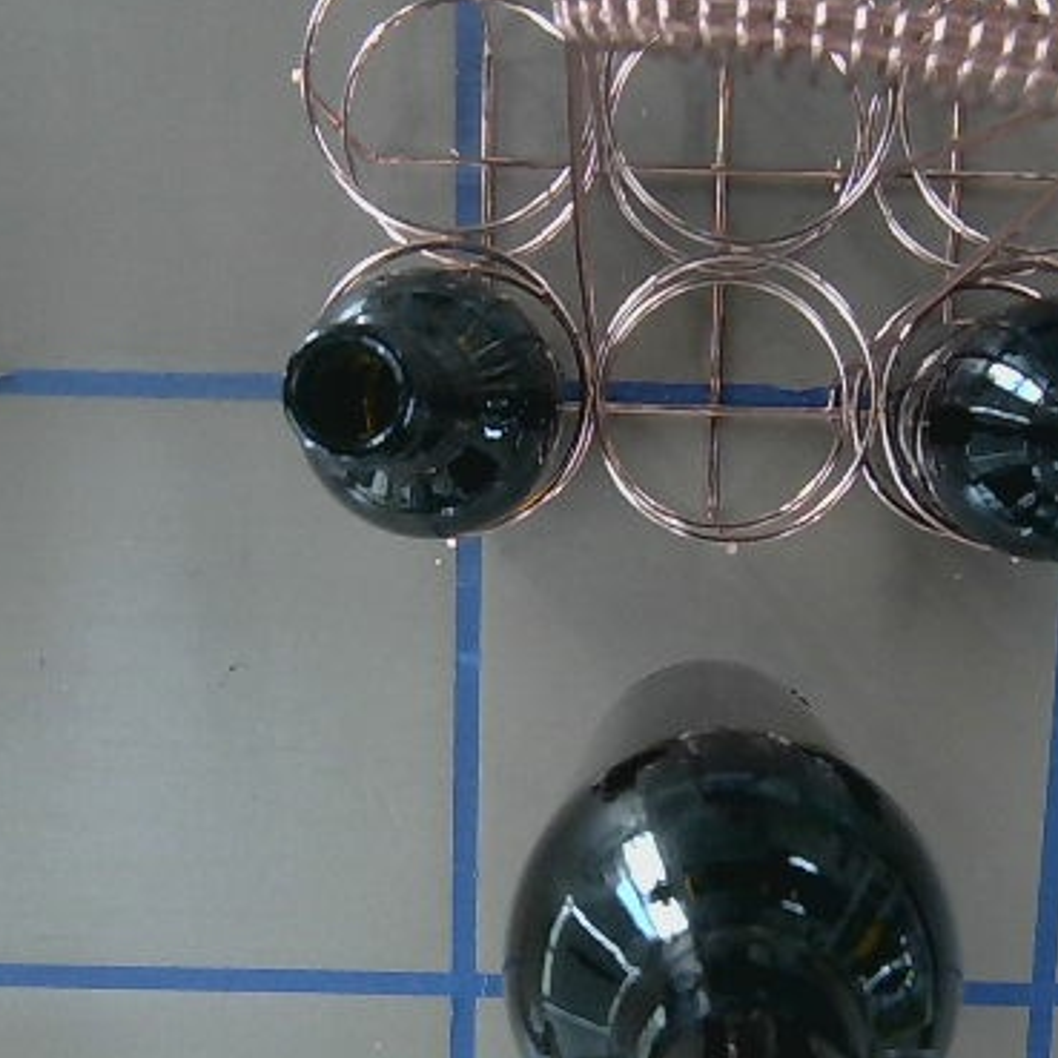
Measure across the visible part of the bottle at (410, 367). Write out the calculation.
Actual size: about 7.2 cm
Opposite edges: (367, 281), (490, 527)
Apparent size = sqrt((490 - 367)^2 + (527 - 281)^2) = 275 px
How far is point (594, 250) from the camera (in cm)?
50.2
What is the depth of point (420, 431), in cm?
26.6
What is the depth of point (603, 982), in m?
0.19
